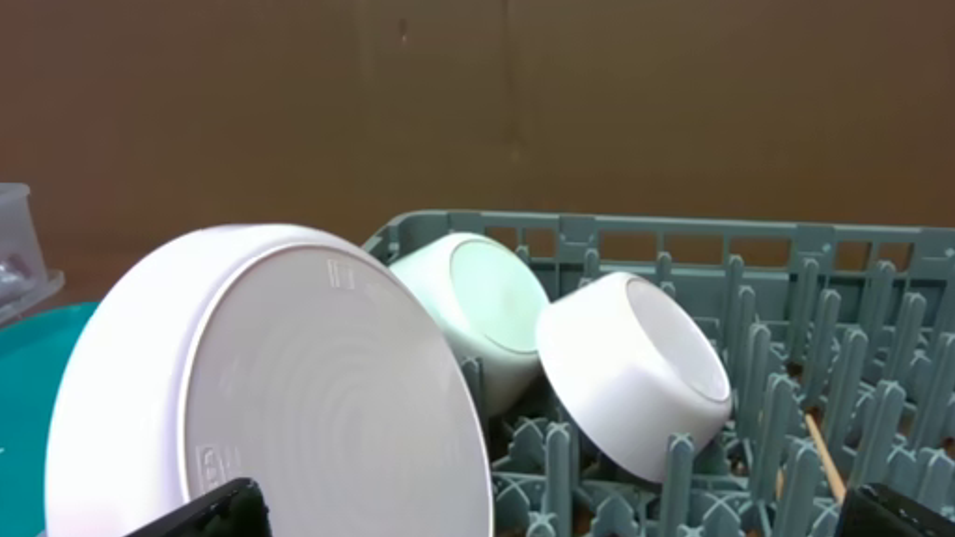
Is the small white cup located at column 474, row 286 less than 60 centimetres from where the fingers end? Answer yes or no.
Yes.
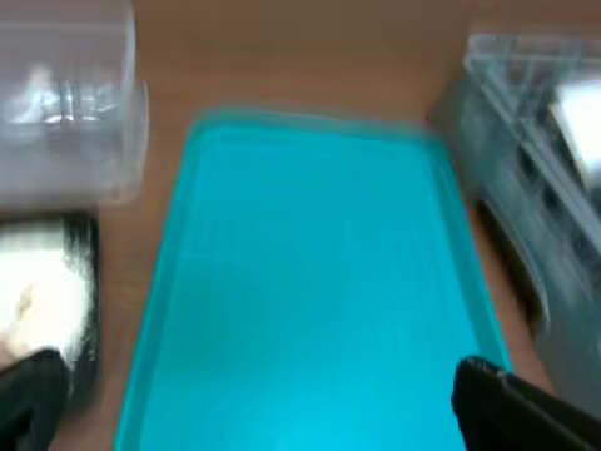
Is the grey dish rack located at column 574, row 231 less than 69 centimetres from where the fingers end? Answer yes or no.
Yes.
